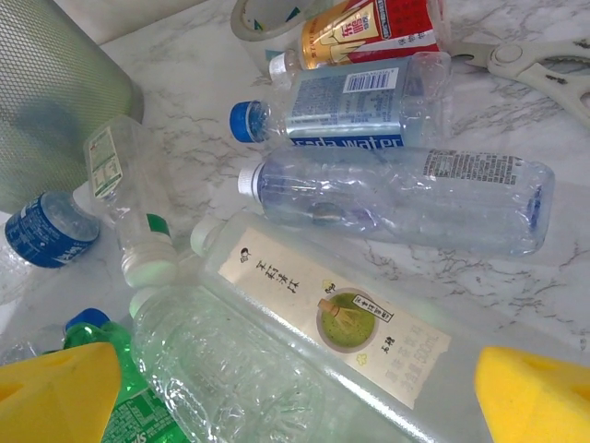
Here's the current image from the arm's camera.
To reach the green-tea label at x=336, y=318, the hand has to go right.
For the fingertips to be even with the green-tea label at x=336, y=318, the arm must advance 0.066 meters.
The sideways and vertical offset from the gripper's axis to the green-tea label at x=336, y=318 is 0.018 meters right and 0.039 meters down.
